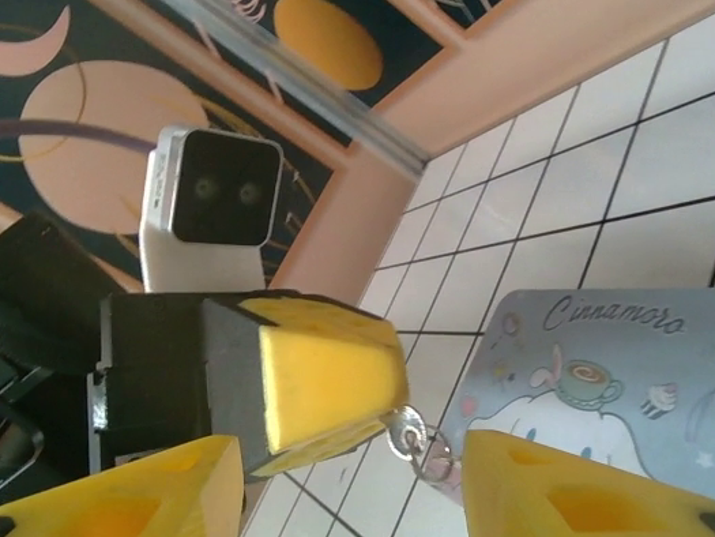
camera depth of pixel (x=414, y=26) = 0.664 m
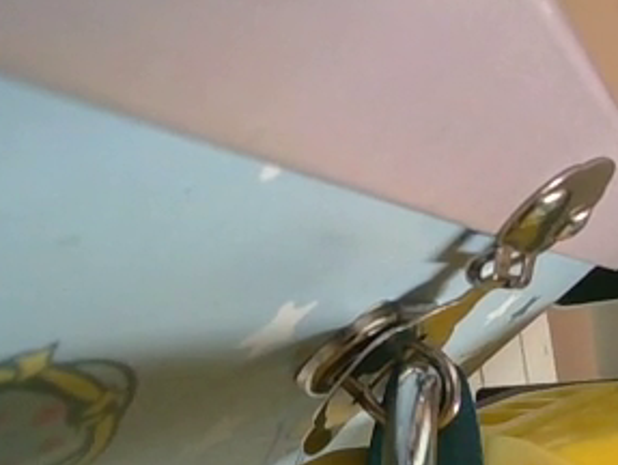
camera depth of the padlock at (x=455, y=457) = 0.082 m
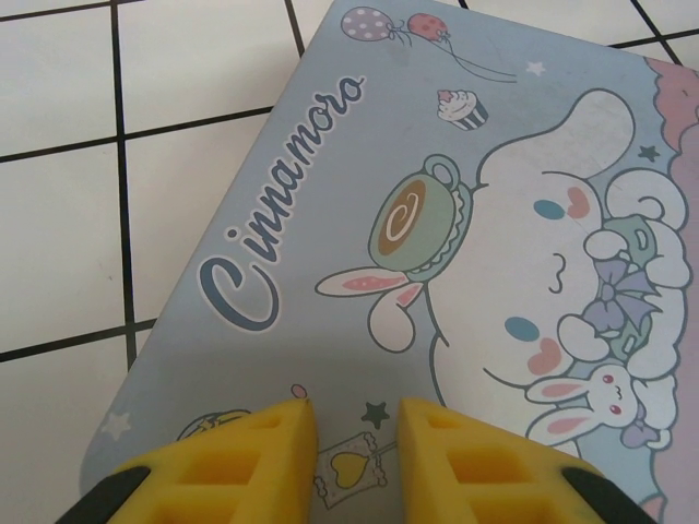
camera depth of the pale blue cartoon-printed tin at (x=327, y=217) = 0.112 m
